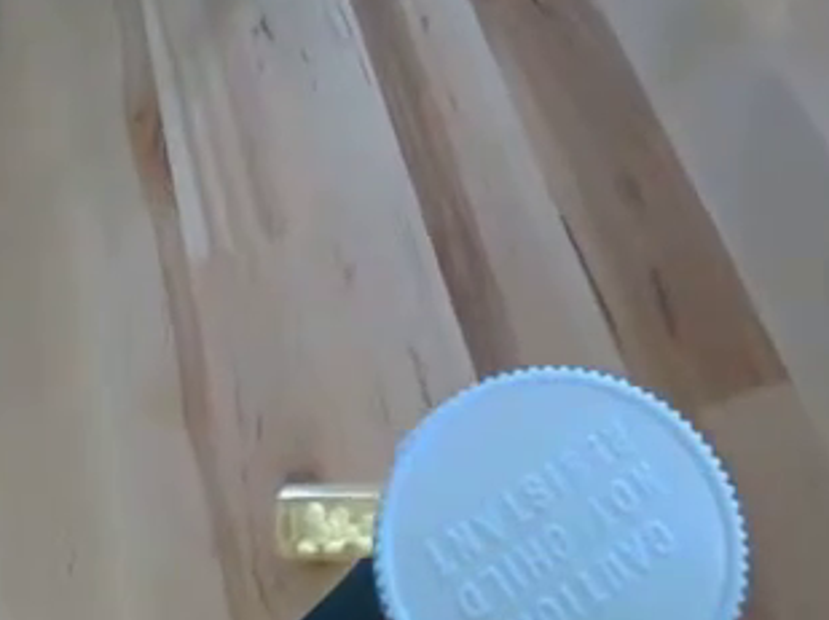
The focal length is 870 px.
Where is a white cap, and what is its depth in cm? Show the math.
Pixel: (559, 522)
Edges: (376, 552), (747, 552)
Apparent size = 747 - 376 = 371 px
Actual size: about 2.9 cm
Depth = focal length * actual size / apparent size = 870 * 2.9 / 371 = 6.8 cm
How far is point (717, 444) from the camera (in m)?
0.254
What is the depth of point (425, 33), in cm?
33.8
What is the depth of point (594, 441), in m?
0.069
